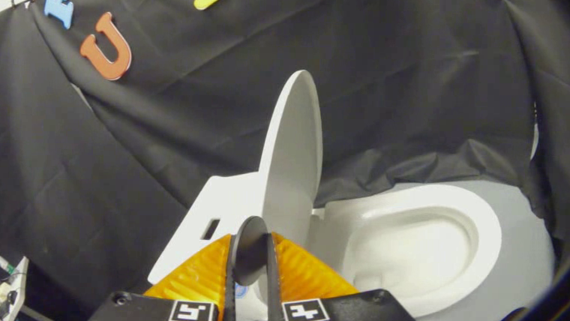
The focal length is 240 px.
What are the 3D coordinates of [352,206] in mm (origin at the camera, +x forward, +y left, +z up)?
(561, -166, -129)

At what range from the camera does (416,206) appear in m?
0.473

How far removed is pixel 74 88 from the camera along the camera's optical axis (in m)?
0.918

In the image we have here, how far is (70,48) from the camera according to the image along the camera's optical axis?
0.800 m

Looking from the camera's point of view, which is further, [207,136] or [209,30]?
[207,136]

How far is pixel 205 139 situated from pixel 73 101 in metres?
0.844

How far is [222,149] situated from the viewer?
3.976 ft

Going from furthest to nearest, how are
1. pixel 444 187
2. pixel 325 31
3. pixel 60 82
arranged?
pixel 60 82, pixel 325 31, pixel 444 187

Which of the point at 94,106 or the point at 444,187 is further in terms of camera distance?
the point at 94,106

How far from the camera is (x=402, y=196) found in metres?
0.510

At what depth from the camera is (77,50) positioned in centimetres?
83.0

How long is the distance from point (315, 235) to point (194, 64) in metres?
0.859

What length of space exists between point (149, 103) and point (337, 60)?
3.039ft

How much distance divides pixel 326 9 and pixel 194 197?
133.7 cm

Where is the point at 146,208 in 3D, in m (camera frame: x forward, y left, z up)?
(1.234, 0.801, -0.343)

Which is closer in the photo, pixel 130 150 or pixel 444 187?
pixel 444 187

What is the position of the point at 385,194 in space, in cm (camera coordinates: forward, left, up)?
(54.2, -24.4, -9.7)

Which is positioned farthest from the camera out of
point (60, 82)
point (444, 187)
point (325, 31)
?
point (60, 82)

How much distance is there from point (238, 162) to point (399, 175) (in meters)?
0.850

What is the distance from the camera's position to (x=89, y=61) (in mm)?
898

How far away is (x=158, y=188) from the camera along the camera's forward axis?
4.291ft

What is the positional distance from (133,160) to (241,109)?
768 mm

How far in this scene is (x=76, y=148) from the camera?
0.936m
